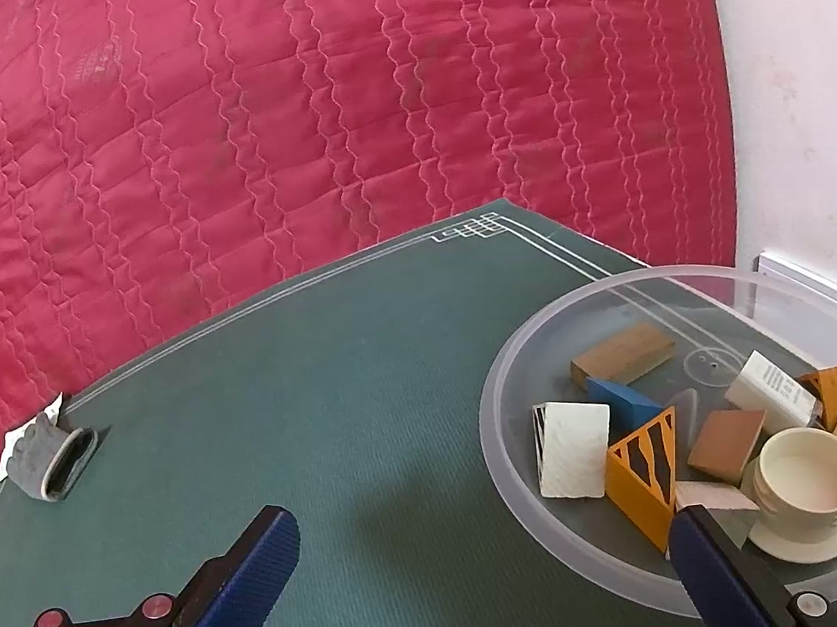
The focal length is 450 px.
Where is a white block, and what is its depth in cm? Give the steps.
Position in the image: (571, 432)
Edge pixels: (571, 403), (571, 497)
Apparent size = 497 - 403 = 94 px
Actual size: about 4.2 cm
Depth = focal length * actual size / apparent size = 450 * 4.2 / 94 = 20.1 cm
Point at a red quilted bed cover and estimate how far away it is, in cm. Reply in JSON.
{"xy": [175, 87], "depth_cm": 32.9}
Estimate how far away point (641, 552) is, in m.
0.168
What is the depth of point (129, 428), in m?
0.319
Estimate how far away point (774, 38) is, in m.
0.485
